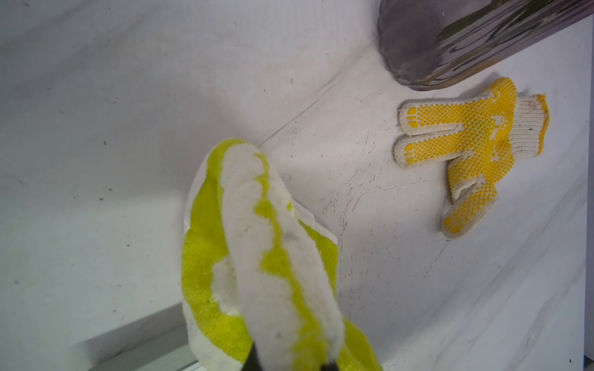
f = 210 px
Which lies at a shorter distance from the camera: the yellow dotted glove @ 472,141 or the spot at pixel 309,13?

spot at pixel 309,13

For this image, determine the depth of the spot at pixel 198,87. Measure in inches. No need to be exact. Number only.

6

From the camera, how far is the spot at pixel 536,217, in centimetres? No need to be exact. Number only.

29

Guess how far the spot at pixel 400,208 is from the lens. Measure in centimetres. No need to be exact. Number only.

21

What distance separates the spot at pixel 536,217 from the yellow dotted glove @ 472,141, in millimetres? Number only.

186

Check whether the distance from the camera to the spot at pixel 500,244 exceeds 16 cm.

yes

